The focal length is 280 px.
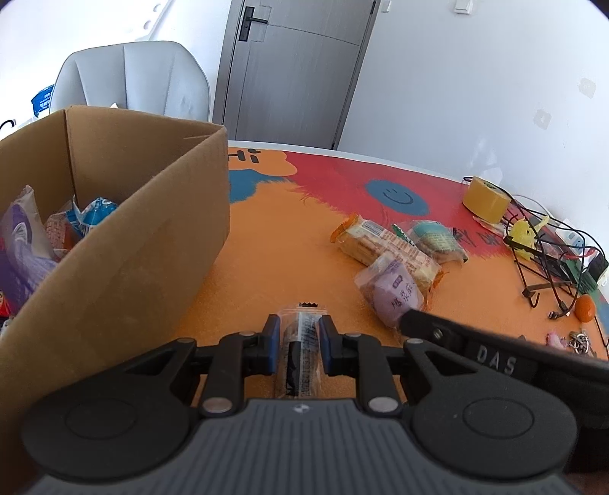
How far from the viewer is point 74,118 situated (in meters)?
0.146

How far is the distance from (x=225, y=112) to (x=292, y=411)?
184.6cm

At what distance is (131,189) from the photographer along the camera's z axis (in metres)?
0.175

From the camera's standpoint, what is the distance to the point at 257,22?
1.219 metres

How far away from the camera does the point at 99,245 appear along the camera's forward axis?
2.62 inches

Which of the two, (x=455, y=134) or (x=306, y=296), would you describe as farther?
(x=455, y=134)

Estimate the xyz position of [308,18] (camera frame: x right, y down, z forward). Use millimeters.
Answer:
(45, -1411, 1253)

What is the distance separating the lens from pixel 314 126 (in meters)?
1.793

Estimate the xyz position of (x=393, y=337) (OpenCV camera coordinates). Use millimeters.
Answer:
(65, 58, 185)

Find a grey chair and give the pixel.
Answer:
[133,80]

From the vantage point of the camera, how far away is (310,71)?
150.9cm

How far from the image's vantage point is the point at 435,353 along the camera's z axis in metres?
0.085

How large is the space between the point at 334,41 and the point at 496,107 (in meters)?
1.184

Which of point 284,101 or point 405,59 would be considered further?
point 284,101

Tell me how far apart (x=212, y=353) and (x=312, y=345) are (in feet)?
0.179

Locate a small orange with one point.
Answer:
[584,308]

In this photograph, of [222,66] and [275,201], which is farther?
[222,66]

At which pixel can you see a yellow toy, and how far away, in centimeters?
[523, 234], 33.4 centimeters

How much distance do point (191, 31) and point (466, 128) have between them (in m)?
1.518

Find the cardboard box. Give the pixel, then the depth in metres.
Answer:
[126, 244], 0.079 metres

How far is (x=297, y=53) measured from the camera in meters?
1.414

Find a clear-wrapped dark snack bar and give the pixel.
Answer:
(301, 354)
